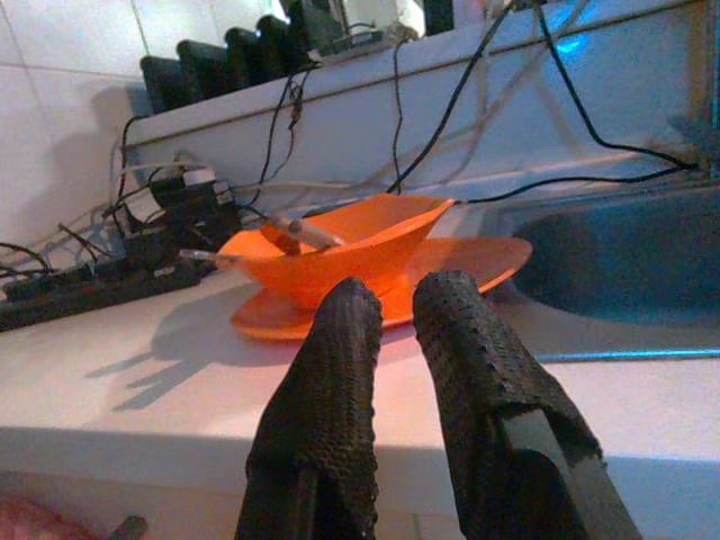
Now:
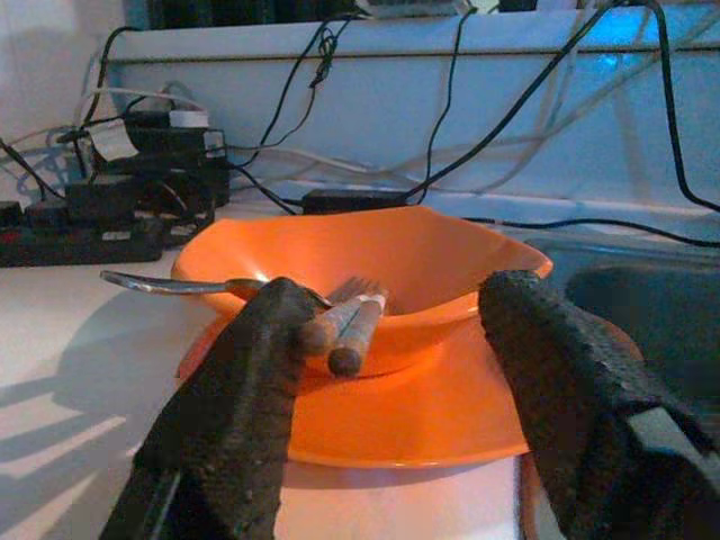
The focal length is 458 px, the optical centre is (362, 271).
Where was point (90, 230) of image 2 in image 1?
[144, 271]
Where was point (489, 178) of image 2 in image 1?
[450, 167]
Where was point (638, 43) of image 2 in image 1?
[534, 36]
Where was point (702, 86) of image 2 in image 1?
[592, 56]
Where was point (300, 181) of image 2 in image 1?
[299, 207]
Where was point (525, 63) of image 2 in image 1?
[453, 71]
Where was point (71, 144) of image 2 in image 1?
[110, 217]
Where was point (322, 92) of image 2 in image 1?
[299, 131]
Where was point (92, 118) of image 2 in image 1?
[123, 193]
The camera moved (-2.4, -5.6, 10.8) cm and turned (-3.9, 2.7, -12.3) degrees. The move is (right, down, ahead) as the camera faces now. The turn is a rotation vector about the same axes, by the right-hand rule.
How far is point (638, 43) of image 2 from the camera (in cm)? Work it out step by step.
Match in image 1: (534, 36)
Lens distortion: small
Corrected for the turn = (534, 36) rotated by (3.9, -2.7, 12.3) degrees = (565, 42)
Disparity in x = 565 - 638 = -73 px
Pixels from centre = 565 - 362 = 203 px
Depth = (focal length · move right - pixels from centre · move ahead) / disparity = (458 · (-2.4) - 203 · 10.8) / (-73) = (-1099.2 - 2192.4) / (-73) = -3291.6 / (-73) = 45.1 cm
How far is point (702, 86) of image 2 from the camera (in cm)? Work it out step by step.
Match in image 1: (592, 56)
Lens distortion: small
Corrected for the turn = (592, 56) rotated by (3.9, -2.7, 12.3) degrees = (616, 76)
Disparity in x = 616 - 702 = -86 px
Pixels from centre = 616 - 362 = 254 px
Depth = (focal length · move right - pixels from centre · move ahead) / disparity = (458 · (-2.4) - 254 · 10.8) / (-86) = (-1099.2 - 2743.2) / (-86) = -3842.4 / (-86) = 44.7 cm
